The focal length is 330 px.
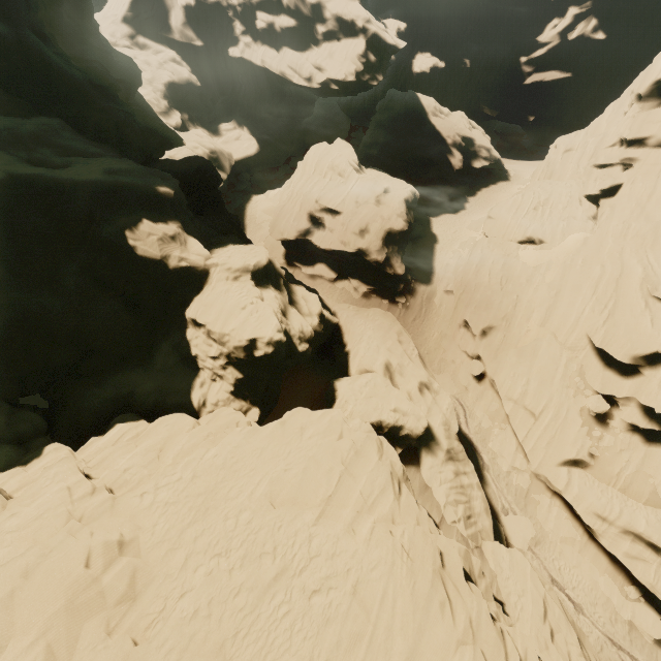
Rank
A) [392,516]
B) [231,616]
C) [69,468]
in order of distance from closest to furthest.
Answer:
[231,616] < [69,468] < [392,516]

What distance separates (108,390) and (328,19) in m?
50.1

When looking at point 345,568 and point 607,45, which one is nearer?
point 345,568

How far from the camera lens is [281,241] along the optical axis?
37.5 metres

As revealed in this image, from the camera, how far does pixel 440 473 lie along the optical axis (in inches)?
833

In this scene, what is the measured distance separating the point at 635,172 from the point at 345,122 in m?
46.5

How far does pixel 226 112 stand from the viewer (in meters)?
49.1

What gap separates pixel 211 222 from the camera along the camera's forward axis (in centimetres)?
2812

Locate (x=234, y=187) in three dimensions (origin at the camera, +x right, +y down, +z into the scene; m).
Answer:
(-13.27, -19.87, 45.91)

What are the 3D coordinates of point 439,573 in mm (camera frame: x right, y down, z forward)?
(4384, 9786, 13297)

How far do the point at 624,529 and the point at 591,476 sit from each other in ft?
10.9

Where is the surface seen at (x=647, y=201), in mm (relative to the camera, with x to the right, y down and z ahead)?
(29423, -11952, 30719)

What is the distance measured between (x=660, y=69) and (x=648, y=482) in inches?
1408

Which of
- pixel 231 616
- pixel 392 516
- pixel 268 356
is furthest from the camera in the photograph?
pixel 268 356

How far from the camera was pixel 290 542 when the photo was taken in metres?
12.5

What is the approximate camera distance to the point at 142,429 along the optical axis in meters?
16.3

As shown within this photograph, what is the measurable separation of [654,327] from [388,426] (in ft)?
63.3

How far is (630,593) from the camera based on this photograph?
22.1 metres

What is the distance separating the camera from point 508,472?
87.2 ft

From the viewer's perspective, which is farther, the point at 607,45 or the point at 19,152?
the point at 607,45

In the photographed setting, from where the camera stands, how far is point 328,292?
35.1 metres

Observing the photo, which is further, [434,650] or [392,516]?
[392,516]

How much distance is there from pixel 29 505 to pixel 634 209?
153 ft
